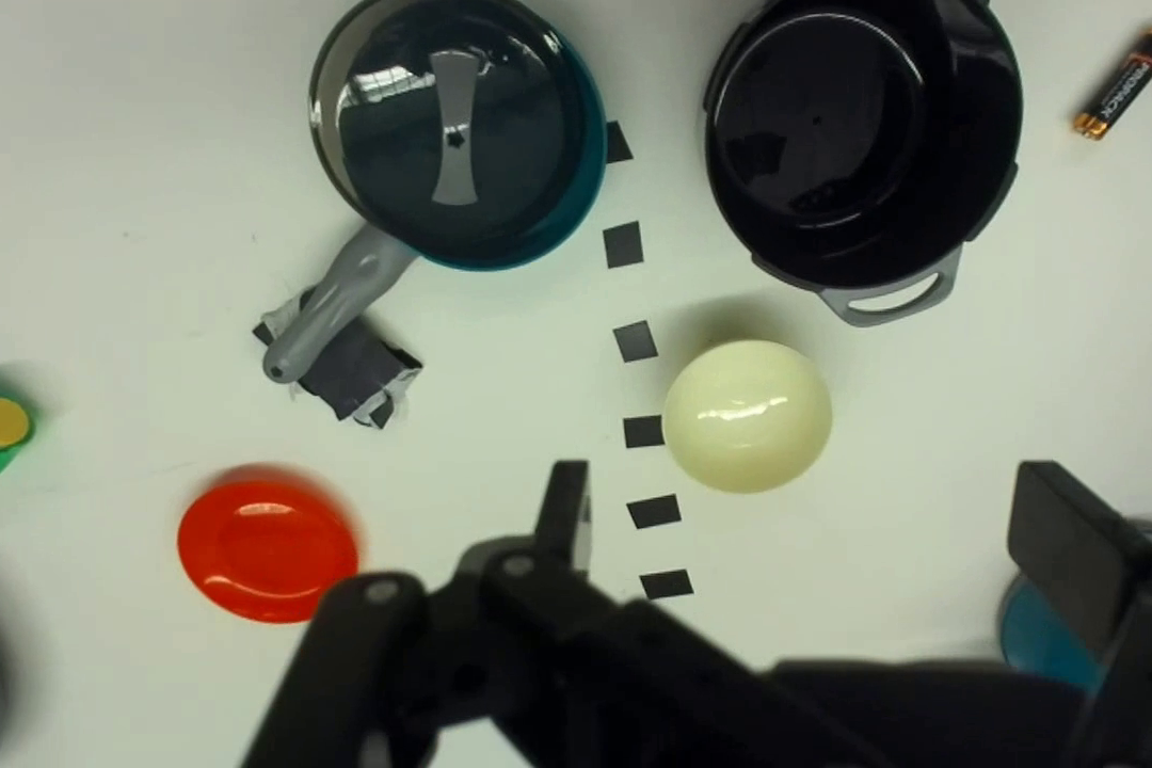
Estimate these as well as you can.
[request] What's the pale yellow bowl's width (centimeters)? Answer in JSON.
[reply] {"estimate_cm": 8.3}
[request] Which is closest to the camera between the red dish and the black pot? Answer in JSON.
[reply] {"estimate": "black pot"}
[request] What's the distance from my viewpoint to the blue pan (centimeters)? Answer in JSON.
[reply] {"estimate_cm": 34.9}
